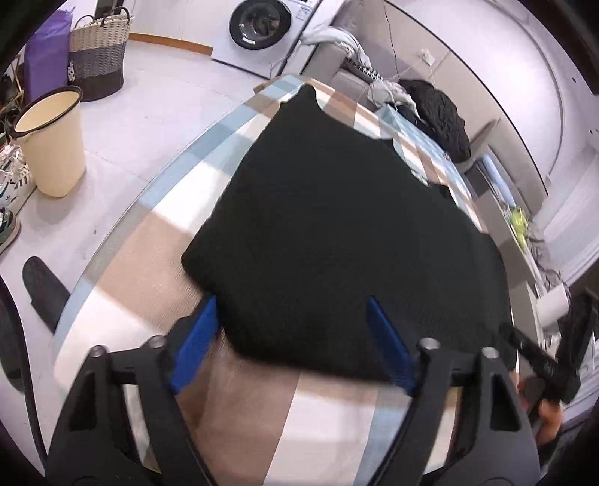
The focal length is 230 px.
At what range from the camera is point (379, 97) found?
1.281 meters

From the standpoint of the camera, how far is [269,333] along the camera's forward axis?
115 mm

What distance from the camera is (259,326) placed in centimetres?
11.4

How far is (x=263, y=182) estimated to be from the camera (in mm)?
169

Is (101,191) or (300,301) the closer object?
(300,301)

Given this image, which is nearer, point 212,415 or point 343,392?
point 212,415

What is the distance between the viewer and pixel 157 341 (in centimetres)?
6.9

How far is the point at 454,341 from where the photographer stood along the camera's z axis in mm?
176

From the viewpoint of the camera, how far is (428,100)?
1346mm

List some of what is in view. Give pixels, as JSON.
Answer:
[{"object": "cream bin", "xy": [52, 146]}, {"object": "woven basket", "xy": [98, 52]}]

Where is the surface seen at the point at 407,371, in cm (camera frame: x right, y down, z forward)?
(4.0, 4.7, 6.4)

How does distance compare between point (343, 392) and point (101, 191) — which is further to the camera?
point (101, 191)

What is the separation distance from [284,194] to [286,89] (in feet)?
0.978

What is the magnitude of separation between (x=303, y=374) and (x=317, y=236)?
0.306ft

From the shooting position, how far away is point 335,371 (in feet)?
0.405

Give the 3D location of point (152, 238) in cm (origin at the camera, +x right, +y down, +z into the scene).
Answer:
(-8.8, 0.1, 12.7)

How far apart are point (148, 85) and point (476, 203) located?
2.010 metres

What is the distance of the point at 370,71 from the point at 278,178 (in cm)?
184.1
